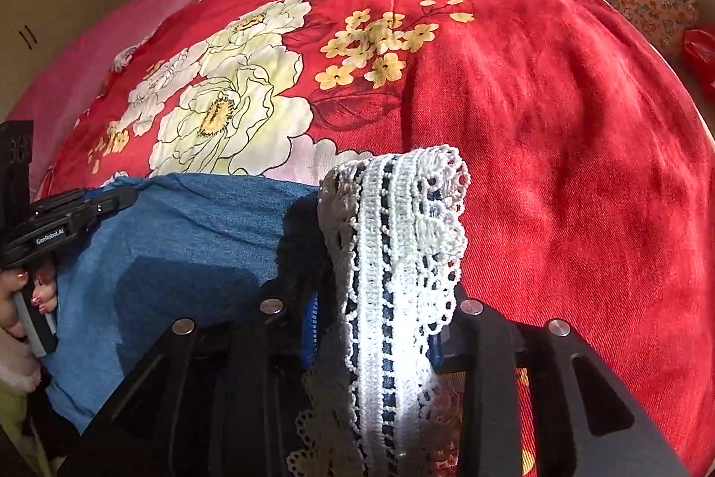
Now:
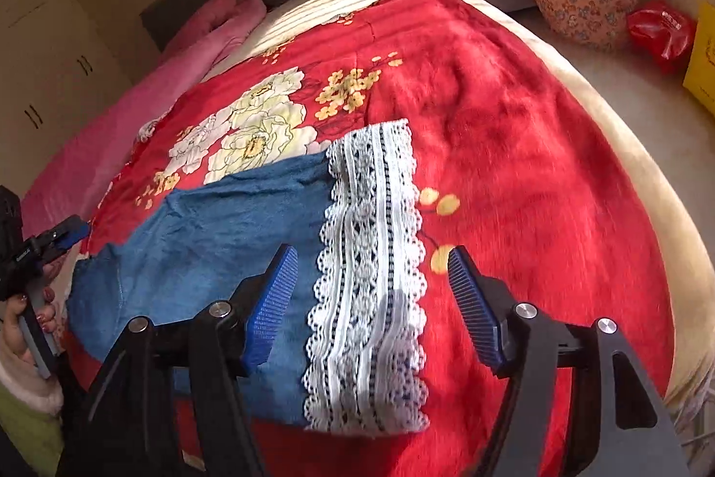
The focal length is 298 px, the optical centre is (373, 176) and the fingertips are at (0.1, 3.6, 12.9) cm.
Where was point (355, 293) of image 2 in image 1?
out of view
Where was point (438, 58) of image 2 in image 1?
[538, 30]
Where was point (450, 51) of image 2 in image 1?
[559, 25]
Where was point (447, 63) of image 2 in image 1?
[557, 46]
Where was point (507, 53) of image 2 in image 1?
[639, 59]
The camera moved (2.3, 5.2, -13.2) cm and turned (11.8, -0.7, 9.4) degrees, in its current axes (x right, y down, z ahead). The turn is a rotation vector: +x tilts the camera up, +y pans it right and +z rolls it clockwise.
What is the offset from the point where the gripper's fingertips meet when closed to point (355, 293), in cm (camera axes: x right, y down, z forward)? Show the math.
In image 1: out of view, so can't triangulate
Depth by eye ≈ 16.6 cm
Right of the camera ≈ -1.1 cm
Down from the camera ≈ 6.9 cm
From the fingertips = (right, down, depth) - fingertips = (-1.1, 6.9, 16.6) - (0.1, 3.6, 12.9) = (-1.2, 3.3, 3.7) cm
Between the fingers? no
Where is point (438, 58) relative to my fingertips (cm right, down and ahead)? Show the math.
In image 1: (538, 30)
Lens distortion: too large to triangulate
Depth by eye ≈ 29.8 cm
Right of the camera ≈ 7.0 cm
Down from the camera ≈ -12.7 cm
From the fingertips = (right, down, depth) - fingertips = (7.0, -12.7, 29.8) - (0.1, 3.6, 12.9) = (6.9, -16.3, 16.9) cm
Between the fingers? no
